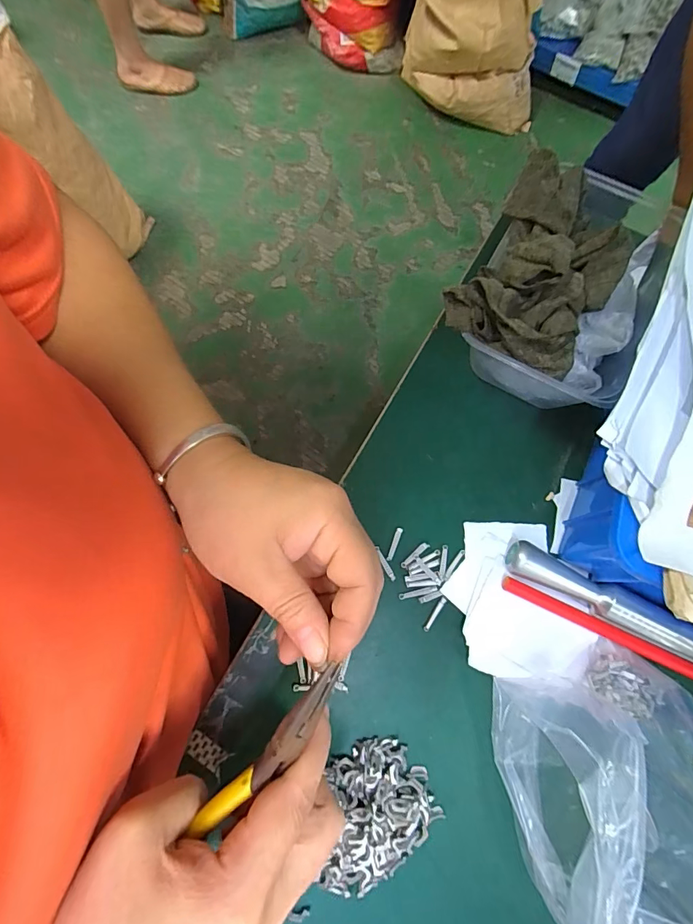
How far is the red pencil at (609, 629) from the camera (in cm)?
26.0
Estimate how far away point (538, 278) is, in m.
0.243
